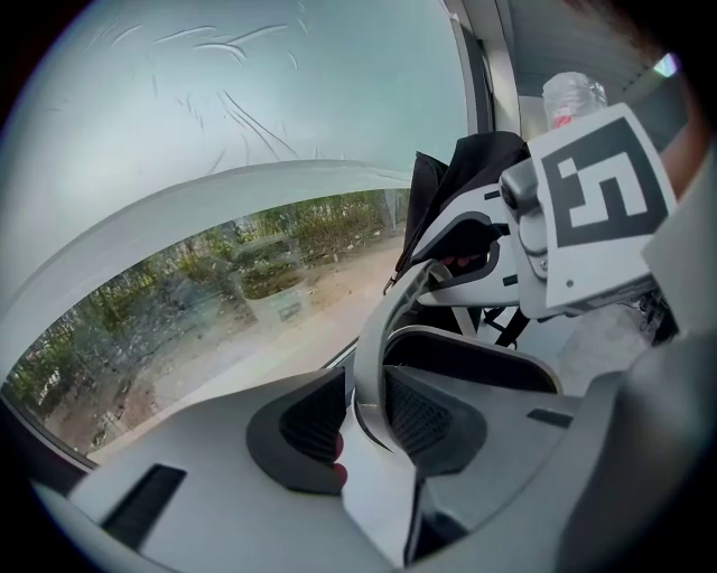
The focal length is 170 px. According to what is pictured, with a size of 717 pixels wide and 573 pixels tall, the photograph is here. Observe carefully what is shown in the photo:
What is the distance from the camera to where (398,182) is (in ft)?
1.058

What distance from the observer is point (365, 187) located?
0.864ft

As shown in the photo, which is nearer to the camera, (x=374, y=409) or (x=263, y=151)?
(x=374, y=409)

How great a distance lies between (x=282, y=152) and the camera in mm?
153

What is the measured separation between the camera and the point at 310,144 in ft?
0.562

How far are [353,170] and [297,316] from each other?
354mm

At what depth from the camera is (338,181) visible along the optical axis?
221 mm

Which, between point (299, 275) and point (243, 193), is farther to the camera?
point (299, 275)

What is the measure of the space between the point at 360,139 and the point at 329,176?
0.091 meters

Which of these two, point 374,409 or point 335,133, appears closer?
point 374,409

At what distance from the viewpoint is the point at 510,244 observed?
0.308ft

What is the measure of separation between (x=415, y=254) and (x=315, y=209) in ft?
0.601

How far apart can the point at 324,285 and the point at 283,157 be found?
32.1 centimetres

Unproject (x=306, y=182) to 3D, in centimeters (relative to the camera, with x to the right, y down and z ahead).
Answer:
(-6.7, -12.9, 18.8)

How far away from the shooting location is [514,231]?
89 millimetres

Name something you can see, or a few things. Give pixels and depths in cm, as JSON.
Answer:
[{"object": "container handle", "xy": [370, 370], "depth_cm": 8.9}]

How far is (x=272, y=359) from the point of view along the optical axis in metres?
0.384

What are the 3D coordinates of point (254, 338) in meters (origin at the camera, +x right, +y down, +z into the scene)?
(-0.253, 0.127, 0.361)
